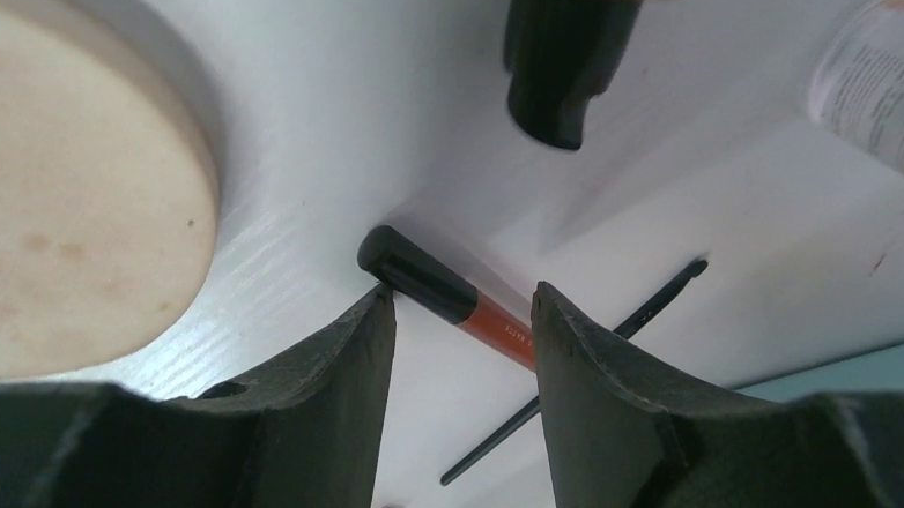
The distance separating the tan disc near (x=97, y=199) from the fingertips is 3.6 inches.
